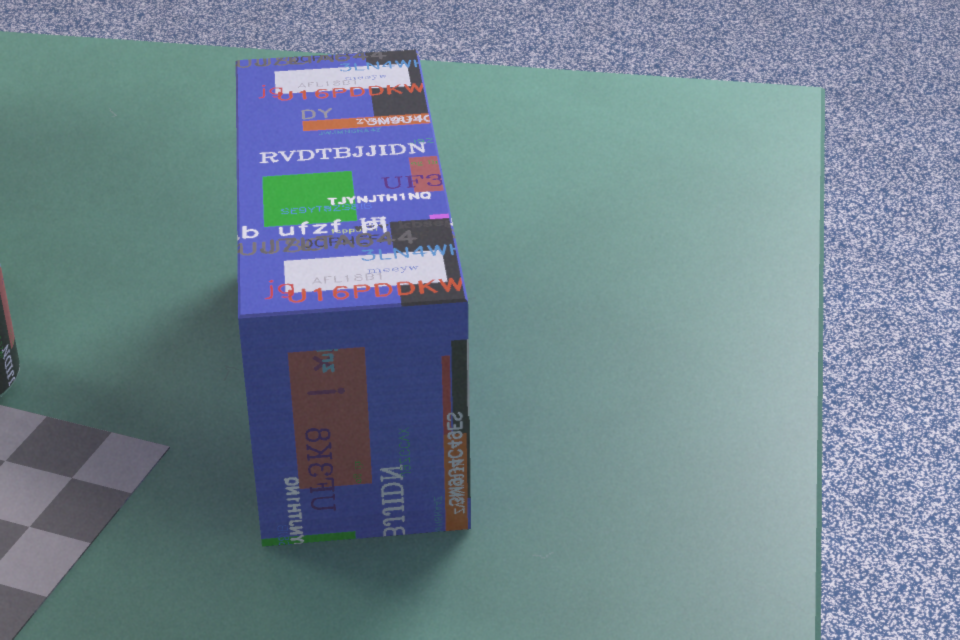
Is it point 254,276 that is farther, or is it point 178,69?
point 178,69

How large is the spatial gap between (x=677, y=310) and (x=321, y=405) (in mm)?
190

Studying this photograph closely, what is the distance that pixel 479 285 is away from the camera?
69.4 centimetres

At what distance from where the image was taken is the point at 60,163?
77.5 cm

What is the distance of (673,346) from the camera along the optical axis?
65.9cm

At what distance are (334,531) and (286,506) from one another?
0.02 m

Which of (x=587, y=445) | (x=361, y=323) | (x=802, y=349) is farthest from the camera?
(x=802, y=349)

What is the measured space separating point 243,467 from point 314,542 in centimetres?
4.7

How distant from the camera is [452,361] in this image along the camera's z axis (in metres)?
0.54

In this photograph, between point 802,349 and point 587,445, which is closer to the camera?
point 587,445

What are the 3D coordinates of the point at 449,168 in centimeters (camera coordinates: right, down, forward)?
(-1.3, -6.6, 76.9)

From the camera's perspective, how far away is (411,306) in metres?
0.52

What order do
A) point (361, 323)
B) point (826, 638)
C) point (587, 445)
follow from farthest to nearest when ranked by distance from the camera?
point (826, 638), point (587, 445), point (361, 323)

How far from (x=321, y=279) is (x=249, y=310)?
0.03m

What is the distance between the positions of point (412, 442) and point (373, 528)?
0.04m

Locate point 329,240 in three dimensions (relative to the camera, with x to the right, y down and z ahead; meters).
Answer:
(-0.047, -0.025, 0.550)

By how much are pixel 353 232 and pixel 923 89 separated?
1798 mm

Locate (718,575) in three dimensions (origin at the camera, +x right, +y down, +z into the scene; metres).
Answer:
(0.076, 0.081, 0.557)

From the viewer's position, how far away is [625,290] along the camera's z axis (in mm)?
690

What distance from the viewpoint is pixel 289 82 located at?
63.8 centimetres

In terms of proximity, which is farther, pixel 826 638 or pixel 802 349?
pixel 826 638

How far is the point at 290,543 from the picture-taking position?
0.57 metres

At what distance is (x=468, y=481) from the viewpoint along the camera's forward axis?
0.56m
